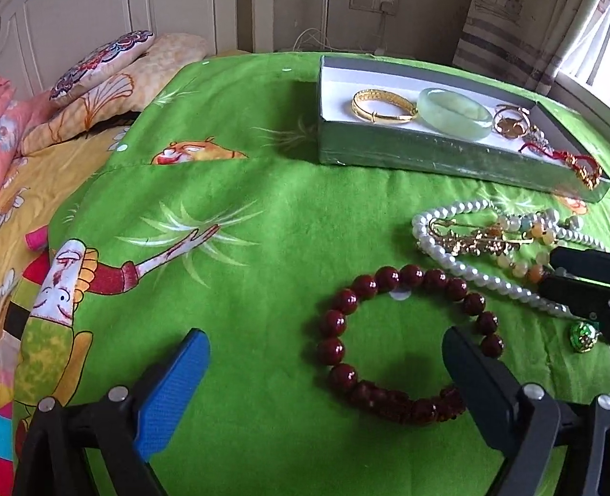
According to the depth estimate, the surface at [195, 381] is 3.9 inches from the camera.
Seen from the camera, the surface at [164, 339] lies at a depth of 4.6 inches.
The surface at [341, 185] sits 7.0 inches from the camera.
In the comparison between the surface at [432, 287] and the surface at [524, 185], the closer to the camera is the surface at [432, 287].
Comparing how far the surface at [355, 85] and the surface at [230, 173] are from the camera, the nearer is the surface at [230, 173].
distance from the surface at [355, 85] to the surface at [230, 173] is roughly 7.4 inches
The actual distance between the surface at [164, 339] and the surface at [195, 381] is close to 1.2 inches.
